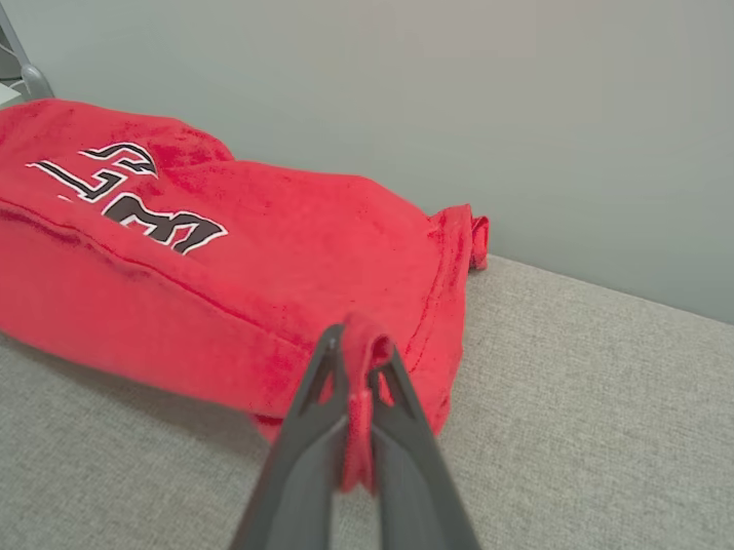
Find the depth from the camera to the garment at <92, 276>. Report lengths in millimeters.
About 187 millimeters
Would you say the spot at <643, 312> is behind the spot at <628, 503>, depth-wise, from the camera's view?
Yep
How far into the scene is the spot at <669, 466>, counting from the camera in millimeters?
About 216 millimeters
